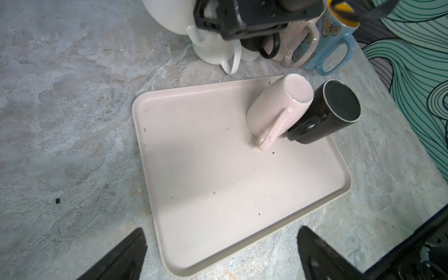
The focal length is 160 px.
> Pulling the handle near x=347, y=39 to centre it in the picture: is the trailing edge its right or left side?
Right
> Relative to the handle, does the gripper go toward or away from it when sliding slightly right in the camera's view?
Toward
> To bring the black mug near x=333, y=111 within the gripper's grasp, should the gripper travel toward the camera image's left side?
No
